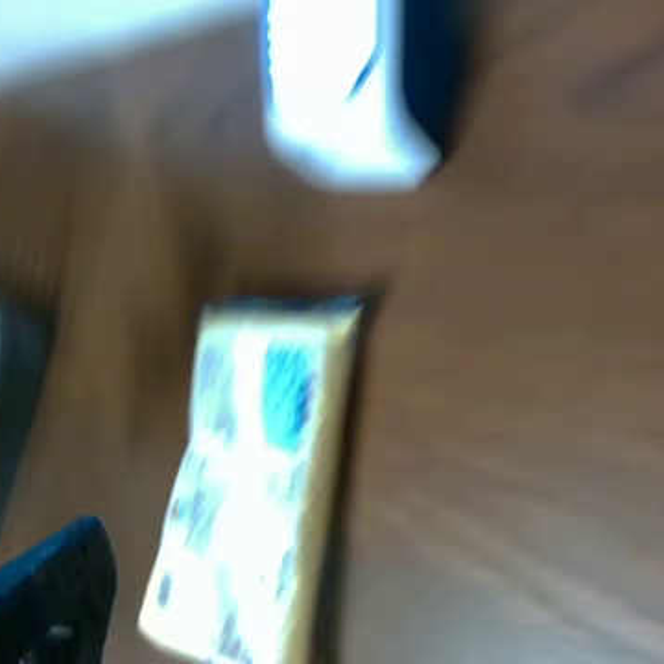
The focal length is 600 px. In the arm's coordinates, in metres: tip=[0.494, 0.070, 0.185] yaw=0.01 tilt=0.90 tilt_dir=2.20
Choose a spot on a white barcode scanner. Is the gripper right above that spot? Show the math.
White barcode scanner: at (362, 56)
Spot straight below the gripper: (655, 515)
Error right in the image: about -0.093 m
Error up in the image: about 0.210 m
Image right, in the arm's axes = (cos(yaw), sin(yaw)) = (cos(0.01), sin(0.01)) = (1.000, 0.010)
Image up, in the arm's axes = (-sin(yaw), cos(yaw)) = (-0.010, 1.000)
Move = error right * image right + error up * image up = -0.093 * (1.000, 0.010) + 0.210 * (-0.010, 1.000) = (-0.095, 0.209) m
Goal = tip + move = (0.494, 0.070) + (-0.095, 0.209) = (0.399, 0.279) m
Distance to move = sqrt((-0.095)^2 + 0.209^2) = 0.230 m
Lined up (within 0.02 m)? 0.230 >= 0.02, so no
